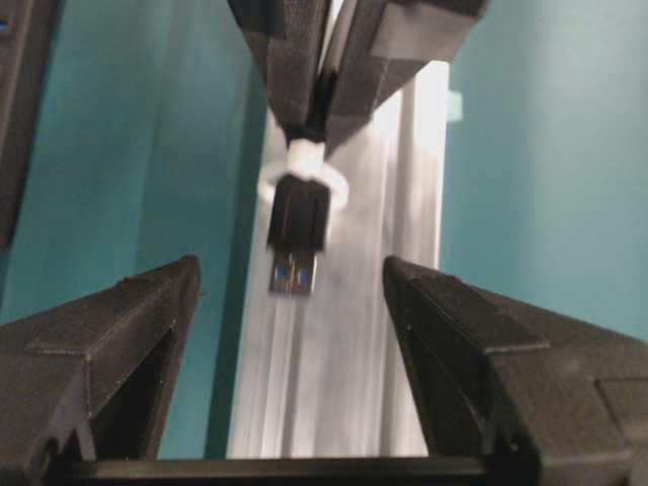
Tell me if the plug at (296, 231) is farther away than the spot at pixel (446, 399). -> yes
